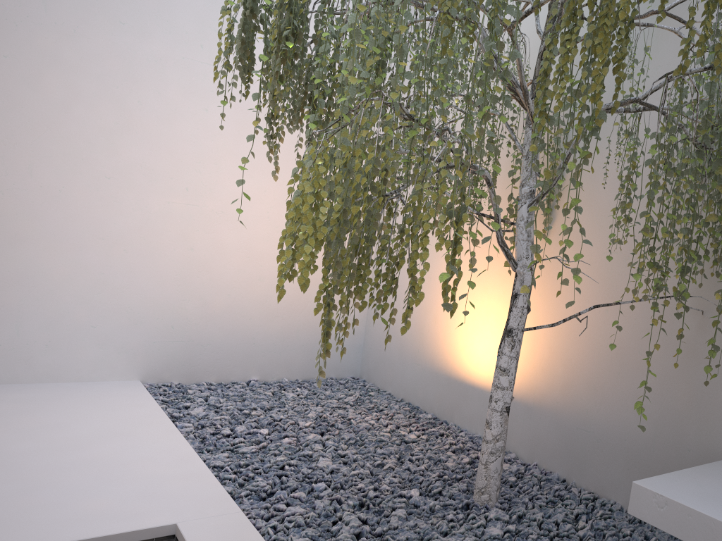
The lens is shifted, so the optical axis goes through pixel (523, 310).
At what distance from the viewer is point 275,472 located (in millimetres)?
2606

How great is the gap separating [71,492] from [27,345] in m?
1.73

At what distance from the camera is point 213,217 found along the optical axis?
384 cm

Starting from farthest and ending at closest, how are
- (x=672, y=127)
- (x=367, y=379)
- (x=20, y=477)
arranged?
1. (x=367, y=379)
2. (x=20, y=477)
3. (x=672, y=127)

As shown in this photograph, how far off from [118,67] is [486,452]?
3.11 metres

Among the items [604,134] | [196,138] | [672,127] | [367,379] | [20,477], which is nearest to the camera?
[672,127]

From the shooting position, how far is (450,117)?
3.95 metres

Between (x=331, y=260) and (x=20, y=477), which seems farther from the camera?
(x=20, y=477)

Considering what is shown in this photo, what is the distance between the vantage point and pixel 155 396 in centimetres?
352

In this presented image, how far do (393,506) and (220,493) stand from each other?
654 millimetres

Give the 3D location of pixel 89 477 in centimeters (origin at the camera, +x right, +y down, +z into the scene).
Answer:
(-166, 64, 226)

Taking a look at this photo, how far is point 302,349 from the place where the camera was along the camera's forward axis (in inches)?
172

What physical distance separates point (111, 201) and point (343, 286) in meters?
2.72

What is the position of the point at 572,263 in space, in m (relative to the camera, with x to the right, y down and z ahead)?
(0.22, -0.24, 3.04)

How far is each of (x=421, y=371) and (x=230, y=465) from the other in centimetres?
156

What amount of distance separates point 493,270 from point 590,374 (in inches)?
38.2

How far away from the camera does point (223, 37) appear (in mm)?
3724

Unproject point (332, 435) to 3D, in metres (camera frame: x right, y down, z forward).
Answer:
(-1.04, 0.68, 3.20)

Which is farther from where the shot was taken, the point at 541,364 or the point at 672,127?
the point at 541,364

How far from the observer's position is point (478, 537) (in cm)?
228

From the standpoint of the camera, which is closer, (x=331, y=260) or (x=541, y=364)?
(x=331, y=260)

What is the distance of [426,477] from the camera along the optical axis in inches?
110

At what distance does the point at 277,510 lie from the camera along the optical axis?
7.44ft
